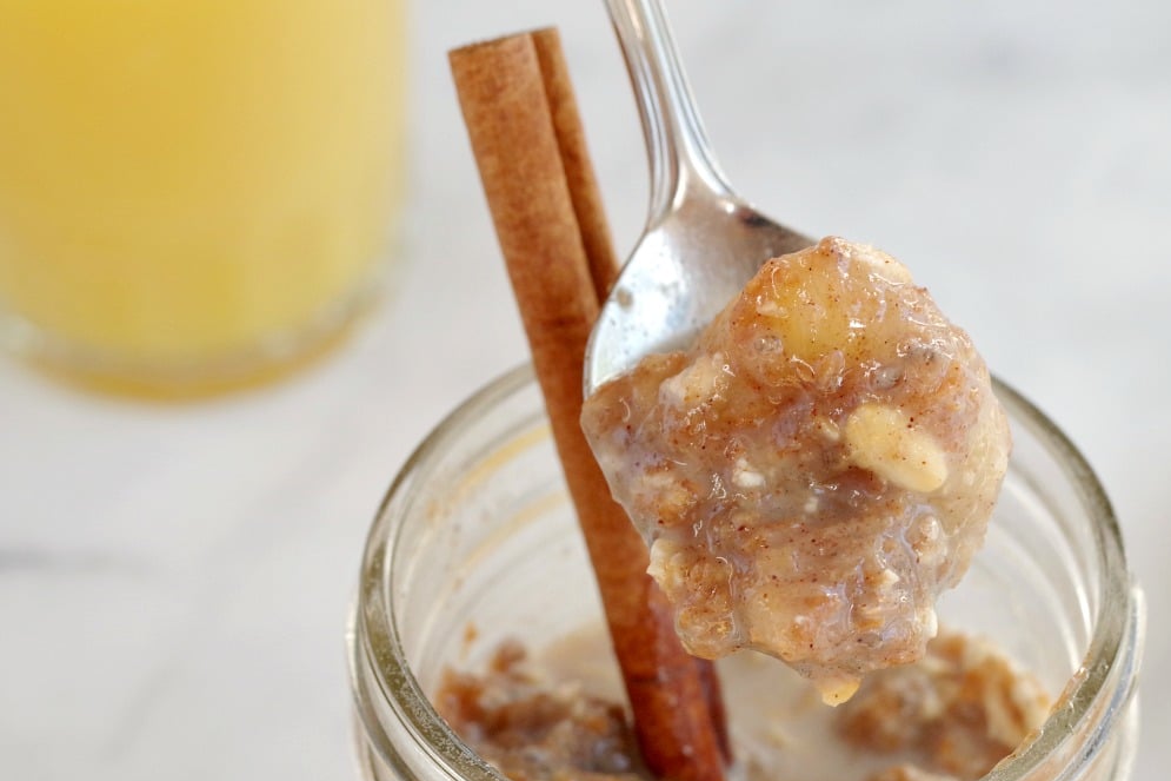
Edge to edge, how wide is the overnight oats @ [807, 467] (cm)? No need to be exact. Reply in plain English.
My estimate is 4cm.
